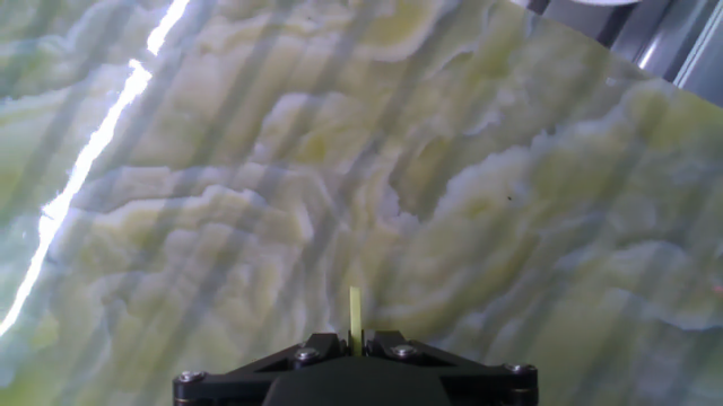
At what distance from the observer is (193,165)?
0.279 metres

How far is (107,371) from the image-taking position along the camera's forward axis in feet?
0.916

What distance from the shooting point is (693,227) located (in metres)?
0.260

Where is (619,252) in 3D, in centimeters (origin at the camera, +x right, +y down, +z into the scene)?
(13.0, 2.7, 26.2)

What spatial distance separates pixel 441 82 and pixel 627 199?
0.112 meters

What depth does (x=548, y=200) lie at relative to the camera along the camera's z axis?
0.867 feet

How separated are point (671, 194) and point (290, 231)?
197 millimetres

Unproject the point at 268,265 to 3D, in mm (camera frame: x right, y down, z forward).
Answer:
(-52, 36, 275)

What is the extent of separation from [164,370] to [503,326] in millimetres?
183

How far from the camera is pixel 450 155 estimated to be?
26.9 centimetres

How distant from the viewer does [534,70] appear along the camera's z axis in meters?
0.266

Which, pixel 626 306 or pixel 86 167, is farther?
pixel 86 167

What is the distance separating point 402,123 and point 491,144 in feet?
0.157

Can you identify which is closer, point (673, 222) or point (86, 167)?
point (673, 222)

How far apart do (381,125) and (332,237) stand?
0.065 meters

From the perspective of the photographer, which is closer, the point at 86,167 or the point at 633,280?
the point at 633,280

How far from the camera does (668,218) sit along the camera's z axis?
0.261 meters

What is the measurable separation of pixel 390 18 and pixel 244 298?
0.169 meters

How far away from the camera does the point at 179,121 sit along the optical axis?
280 millimetres

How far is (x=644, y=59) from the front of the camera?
265 mm

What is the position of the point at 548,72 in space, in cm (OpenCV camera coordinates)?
(9.5, -6.5, 26.6)
